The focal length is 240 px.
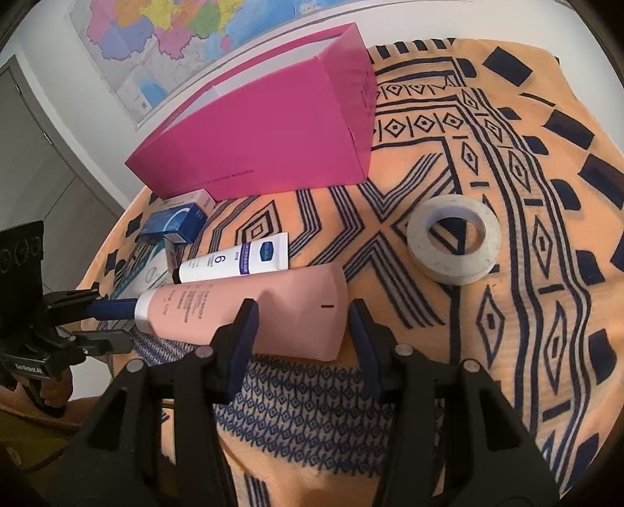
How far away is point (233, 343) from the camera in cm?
8.0

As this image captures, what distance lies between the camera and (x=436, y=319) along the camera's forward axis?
100 mm

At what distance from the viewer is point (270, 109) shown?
0.145m

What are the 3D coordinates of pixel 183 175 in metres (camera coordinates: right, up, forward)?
(-0.131, 0.077, 0.234)

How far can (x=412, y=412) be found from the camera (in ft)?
0.155

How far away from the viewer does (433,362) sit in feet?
0.223

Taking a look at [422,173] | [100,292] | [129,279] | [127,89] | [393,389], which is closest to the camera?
[393,389]

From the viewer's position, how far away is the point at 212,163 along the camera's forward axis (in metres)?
0.209

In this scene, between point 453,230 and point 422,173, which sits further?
point 422,173

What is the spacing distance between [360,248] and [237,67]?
38.2 cm

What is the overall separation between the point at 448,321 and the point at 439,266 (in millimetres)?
29

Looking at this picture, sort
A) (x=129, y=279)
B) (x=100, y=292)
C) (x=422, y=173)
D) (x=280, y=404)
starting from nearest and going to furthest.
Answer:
1. (x=280, y=404)
2. (x=422, y=173)
3. (x=129, y=279)
4. (x=100, y=292)

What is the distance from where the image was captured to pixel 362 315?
3.82 inches

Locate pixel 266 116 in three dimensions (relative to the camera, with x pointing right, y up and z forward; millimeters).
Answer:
(-25, 91, 151)

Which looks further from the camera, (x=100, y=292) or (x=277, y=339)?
(x=100, y=292)

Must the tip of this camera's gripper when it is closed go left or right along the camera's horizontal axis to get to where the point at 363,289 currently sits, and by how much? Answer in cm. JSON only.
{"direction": "right", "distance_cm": 3.3}

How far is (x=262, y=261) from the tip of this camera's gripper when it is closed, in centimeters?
5.1

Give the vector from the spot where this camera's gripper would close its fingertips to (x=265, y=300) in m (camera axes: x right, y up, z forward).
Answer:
(-0.022, 0.007, -0.002)

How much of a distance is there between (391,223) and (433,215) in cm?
2.9

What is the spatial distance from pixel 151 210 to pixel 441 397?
0.464m

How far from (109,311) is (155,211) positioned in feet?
0.545

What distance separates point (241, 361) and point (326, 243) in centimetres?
10.1

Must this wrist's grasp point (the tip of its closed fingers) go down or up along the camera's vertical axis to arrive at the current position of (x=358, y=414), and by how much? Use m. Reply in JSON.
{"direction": "down", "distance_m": 0.042}

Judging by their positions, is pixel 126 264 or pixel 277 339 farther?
pixel 126 264

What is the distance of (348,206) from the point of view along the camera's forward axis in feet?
0.572

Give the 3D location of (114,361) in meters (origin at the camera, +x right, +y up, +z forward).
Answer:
(-0.202, -0.125, 0.175)

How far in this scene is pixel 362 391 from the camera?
0.311ft
